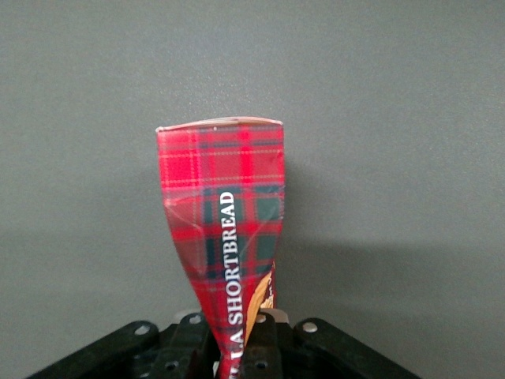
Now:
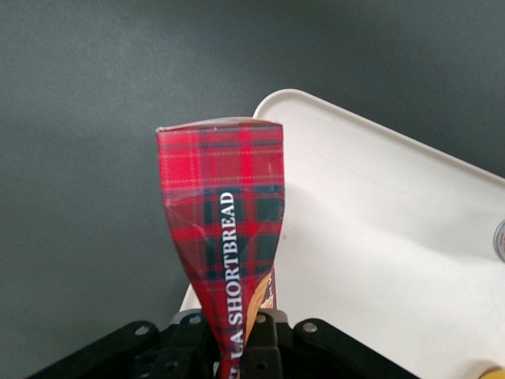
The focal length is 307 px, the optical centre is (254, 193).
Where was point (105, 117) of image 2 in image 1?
[493, 30]
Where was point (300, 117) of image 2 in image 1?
out of view
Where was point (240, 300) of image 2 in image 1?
moved
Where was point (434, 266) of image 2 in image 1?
out of view
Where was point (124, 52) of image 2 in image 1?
out of view
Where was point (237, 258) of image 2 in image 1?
moved
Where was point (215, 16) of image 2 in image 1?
out of view
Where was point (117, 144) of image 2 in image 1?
out of view
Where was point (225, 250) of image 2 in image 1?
moved
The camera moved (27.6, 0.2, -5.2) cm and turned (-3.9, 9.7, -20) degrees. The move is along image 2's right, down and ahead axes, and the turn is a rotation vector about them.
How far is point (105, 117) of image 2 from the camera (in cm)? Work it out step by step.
In image 1: (493, 30)
Lens distortion: small
Corrected for the turn = (493, 30) rotated by (3.9, -9.7, 20) degrees = (463, 100)
Shift in x = 463 - 105 = 358 px
Pixels from centre = 463 - 254 = 209 px
Depth = (focal length * move right - pixels from centre * move ahead) / shift = (307 * 27.6 - 209 * (-5.2)) / 358 = (8473.2 - (-1086.8)) / 358 = 9560 / 358 = 26.7 cm
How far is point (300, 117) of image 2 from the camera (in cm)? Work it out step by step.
In image 1: out of view, so can't triangulate
Depth by eye ~ 28.1 cm
